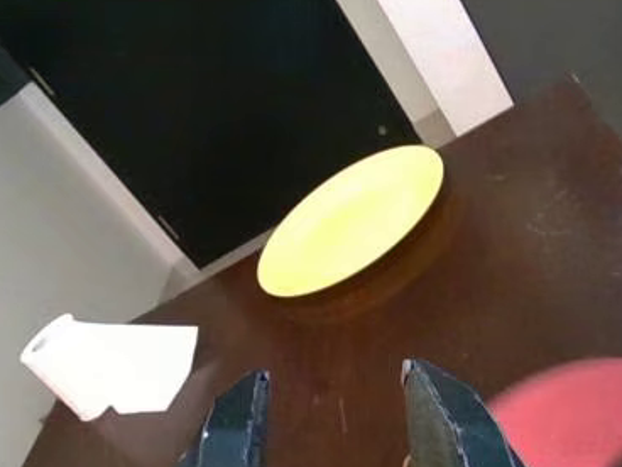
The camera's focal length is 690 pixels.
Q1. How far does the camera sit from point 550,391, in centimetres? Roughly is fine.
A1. about 31 centimetres

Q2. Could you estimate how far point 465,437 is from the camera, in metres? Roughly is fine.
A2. about 0.08 metres

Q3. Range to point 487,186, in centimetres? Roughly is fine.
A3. about 61 centimetres

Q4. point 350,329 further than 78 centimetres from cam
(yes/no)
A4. no

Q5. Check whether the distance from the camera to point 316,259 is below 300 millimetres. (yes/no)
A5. no

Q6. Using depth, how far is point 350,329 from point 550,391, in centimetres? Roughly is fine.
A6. about 26 centimetres

